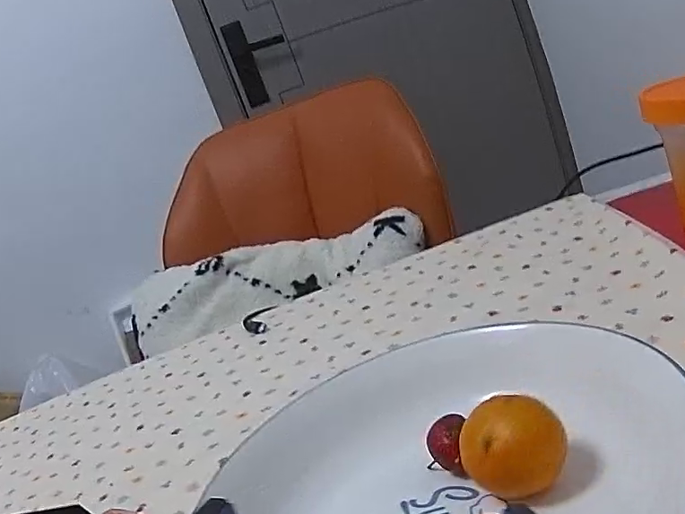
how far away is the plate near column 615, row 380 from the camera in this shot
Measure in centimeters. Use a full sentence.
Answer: The camera sees the plate near column 615, row 380 at a depth of 27.0 centimeters.
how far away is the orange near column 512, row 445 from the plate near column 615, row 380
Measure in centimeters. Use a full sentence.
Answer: As the crow flies, the plate near column 615, row 380 to the orange near column 512, row 445 is 6.6 centimeters.
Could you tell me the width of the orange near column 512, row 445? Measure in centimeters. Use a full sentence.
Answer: The orange near column 512, row 445 is roughly 4.2 centimeters across.
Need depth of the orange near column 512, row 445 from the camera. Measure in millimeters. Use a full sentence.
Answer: From the lens, the orange near column 512, row 445 is about 236 millimeters away.
